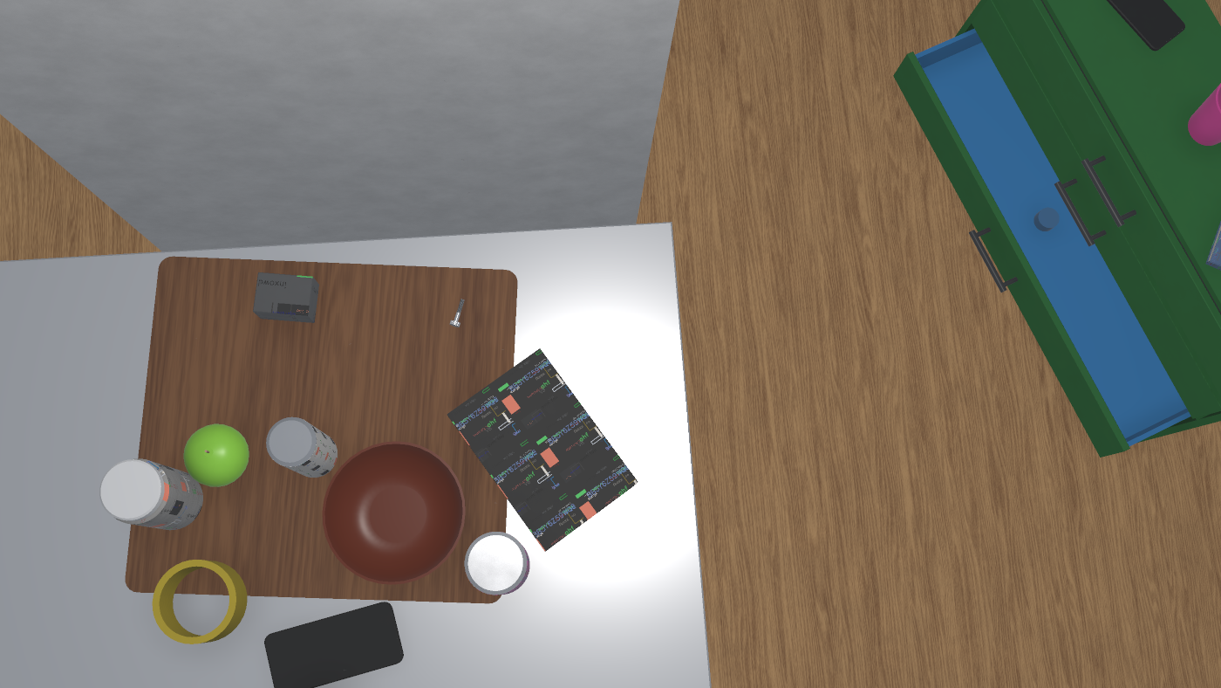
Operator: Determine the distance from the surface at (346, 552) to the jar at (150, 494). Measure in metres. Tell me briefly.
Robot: Estimated: 0.23 metres.
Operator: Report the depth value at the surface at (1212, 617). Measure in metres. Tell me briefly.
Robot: Approximately 2.28 metres.
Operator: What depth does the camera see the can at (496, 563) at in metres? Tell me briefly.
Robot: Roughly 1.30 metres.
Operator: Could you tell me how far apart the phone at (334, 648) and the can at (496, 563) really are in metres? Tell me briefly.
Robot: Around 0.24 metres.
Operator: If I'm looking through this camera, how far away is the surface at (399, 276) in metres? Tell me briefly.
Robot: The surface at (399, 276) sits about 1.48 metres away.
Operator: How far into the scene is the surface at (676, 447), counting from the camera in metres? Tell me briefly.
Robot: 1.46 metres or so.
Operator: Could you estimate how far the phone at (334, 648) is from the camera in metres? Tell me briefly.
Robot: The phone at (334, 648) sits about 1.39 metres away.
